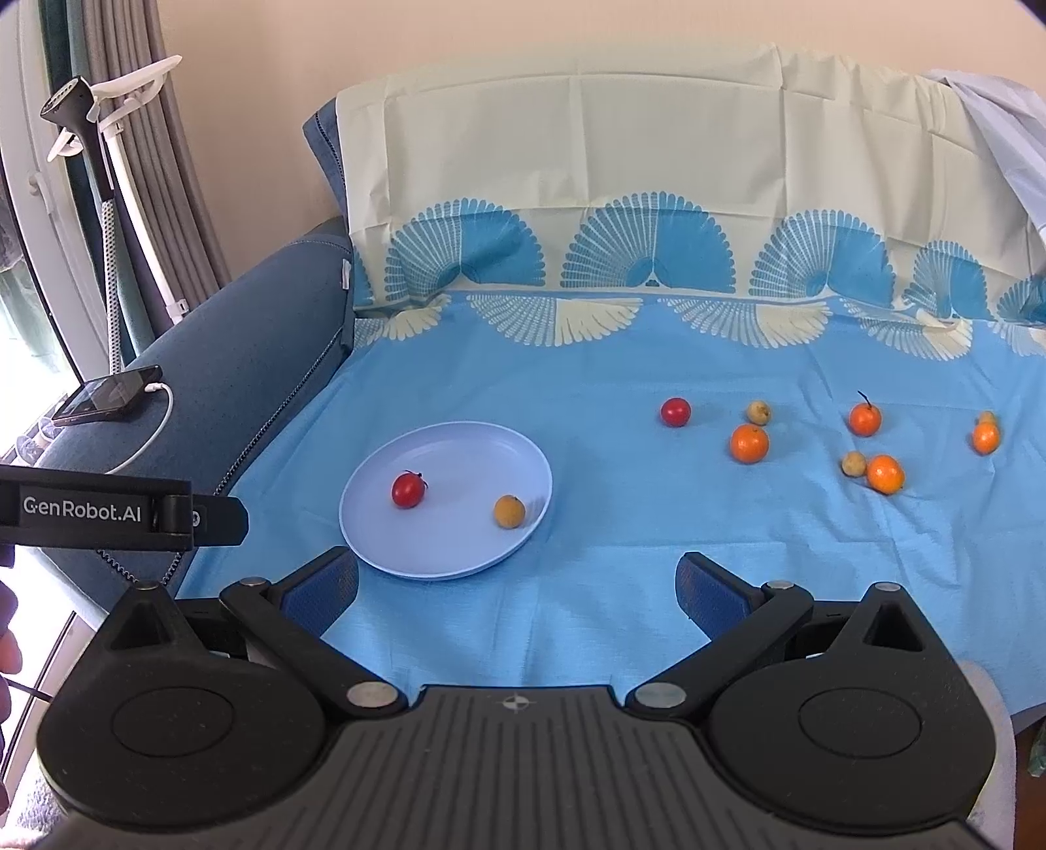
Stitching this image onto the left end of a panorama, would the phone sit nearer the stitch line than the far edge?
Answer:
No.
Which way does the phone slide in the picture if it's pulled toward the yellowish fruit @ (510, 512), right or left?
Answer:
Right.
